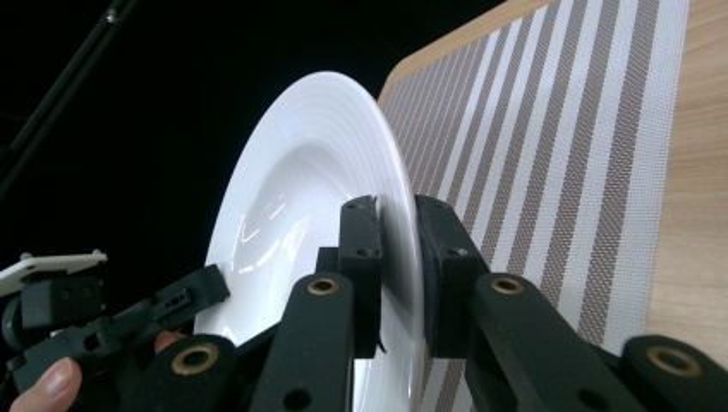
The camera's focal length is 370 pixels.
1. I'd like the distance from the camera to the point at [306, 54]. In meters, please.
about 1.085 m
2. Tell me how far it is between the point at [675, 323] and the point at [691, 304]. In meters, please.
about 0.009 m
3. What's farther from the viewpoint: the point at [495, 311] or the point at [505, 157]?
the point at [505, 157]
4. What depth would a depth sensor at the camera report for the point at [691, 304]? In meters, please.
about 0.146 m
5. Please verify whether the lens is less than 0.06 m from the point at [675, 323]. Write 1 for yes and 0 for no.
0
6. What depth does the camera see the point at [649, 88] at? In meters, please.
about 0.200 m
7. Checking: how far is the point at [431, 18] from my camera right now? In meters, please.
about 1.126 m
